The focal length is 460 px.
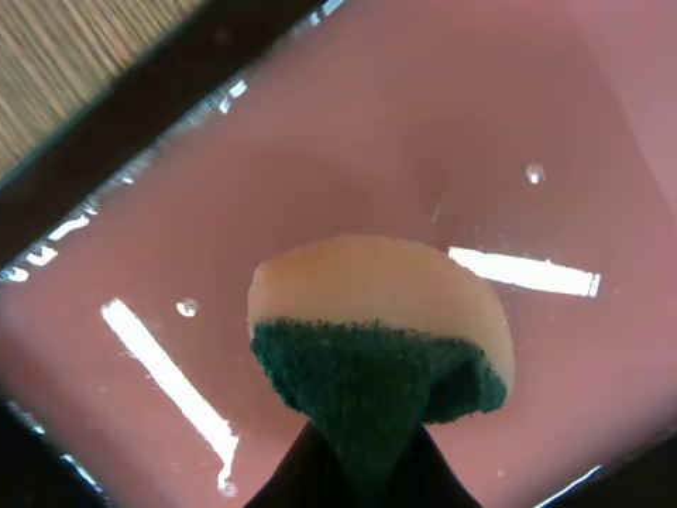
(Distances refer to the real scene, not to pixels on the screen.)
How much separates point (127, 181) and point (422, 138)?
0.294ft

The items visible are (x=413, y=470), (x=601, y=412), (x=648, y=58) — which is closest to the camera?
(x=413, y=470)

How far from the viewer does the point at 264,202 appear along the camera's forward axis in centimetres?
14.1

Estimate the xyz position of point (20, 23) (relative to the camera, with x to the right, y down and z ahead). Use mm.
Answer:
(-96, -70, 143)

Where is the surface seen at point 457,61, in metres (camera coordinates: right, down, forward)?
(0.034, -0.055, 0.128)

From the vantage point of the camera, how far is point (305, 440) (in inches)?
2.84

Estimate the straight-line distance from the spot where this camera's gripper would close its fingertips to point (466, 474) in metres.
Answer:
0.082

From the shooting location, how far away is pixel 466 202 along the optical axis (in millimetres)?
136

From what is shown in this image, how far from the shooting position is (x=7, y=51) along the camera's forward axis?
14.5 cm

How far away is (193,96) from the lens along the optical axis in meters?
0.129

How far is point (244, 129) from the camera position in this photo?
5.38 inches

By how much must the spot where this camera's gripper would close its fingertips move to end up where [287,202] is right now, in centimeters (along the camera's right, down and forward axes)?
(-2.0, -5.0, 4.5)

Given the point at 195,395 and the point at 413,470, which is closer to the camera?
the point at 413,470

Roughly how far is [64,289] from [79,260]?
0.012 metres

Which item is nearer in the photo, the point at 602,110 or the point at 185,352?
the point at 602,110

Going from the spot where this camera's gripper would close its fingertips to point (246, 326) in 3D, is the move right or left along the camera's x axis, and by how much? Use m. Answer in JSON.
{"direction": "left", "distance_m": 0.034}

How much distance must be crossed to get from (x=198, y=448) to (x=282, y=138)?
0.353 ft

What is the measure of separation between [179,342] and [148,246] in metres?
0.032

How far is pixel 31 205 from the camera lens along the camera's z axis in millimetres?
125

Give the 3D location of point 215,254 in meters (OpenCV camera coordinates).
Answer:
(-0.038, 0.000, 0.145)

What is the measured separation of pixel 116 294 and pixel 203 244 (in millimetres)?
33

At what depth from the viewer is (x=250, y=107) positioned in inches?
5.33

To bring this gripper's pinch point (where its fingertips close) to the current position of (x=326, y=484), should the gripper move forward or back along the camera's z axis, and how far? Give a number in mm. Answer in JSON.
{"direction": "back", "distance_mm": 32}

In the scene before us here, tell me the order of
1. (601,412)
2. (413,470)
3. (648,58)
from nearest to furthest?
(413,470)
(648,58)
(601,412)

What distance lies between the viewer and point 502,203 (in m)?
0.136

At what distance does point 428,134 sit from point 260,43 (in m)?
0.053
